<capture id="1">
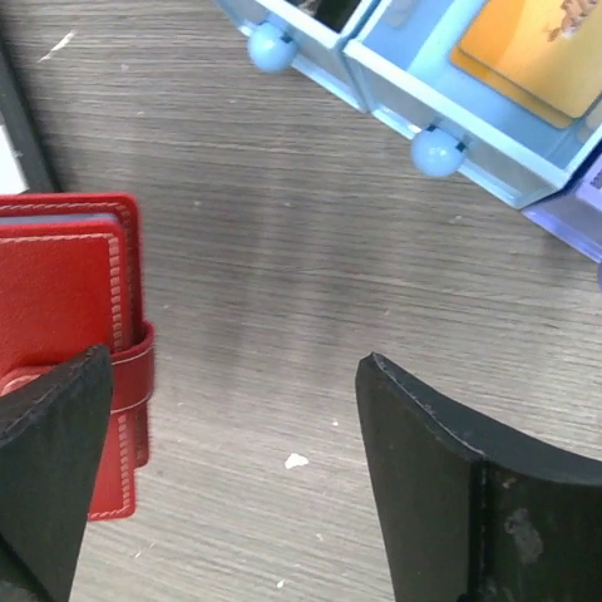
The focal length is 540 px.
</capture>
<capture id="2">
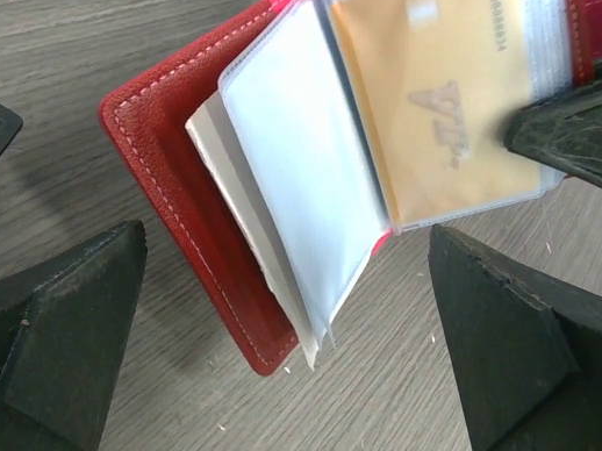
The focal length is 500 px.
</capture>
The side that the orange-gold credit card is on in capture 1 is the right.
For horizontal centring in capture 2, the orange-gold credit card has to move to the left.
